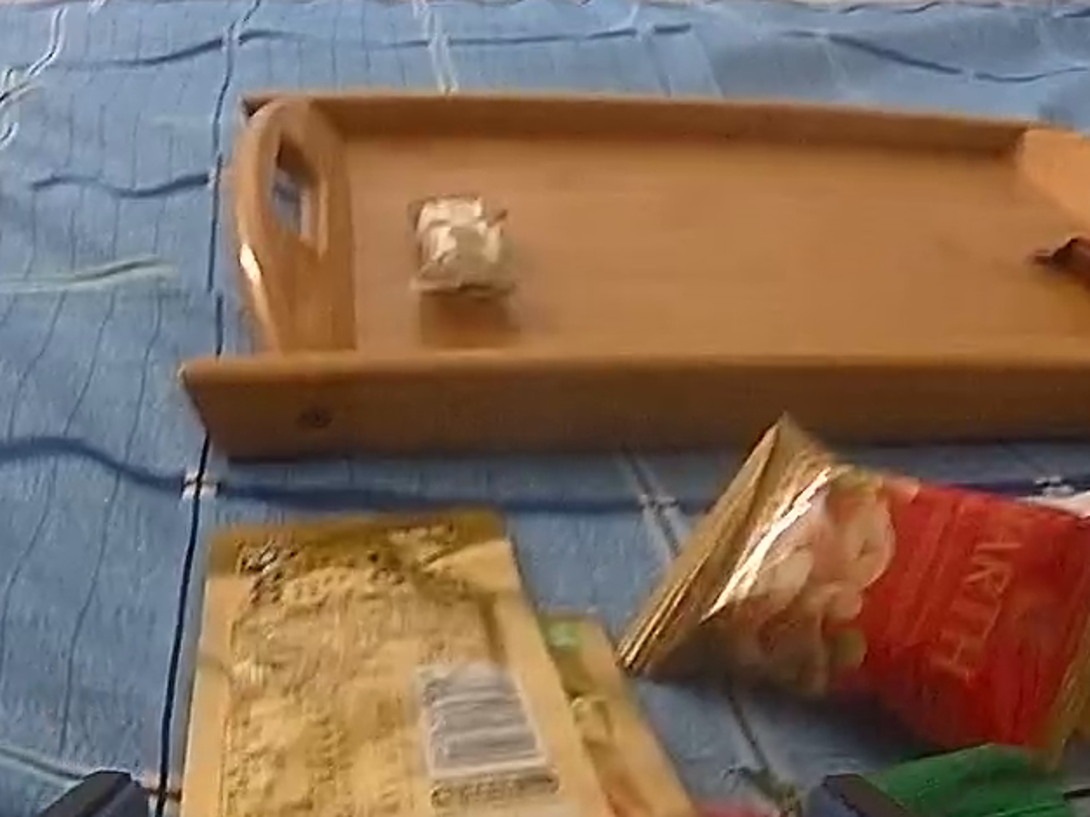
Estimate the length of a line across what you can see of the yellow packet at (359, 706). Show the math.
Physical span ≈ 6.4 cm
Edges: (189, 733), (555, 676)
Span in the image = √((555 - 189)² + (733 - 676)²) = 370 px
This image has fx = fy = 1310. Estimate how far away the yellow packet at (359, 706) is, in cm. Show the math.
Distance from the camera = focal length · physical span / span in the image = 1310 · 6.4 / 370 = 22.7 cm
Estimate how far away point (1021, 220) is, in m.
0.47
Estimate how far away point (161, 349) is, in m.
0.35
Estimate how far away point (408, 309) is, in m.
0.38
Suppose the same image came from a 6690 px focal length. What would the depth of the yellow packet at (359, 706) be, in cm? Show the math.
Distance from the camera = focal length · physical span / span in the image = 6690 · 6.4 / 370 = 115.7 cm
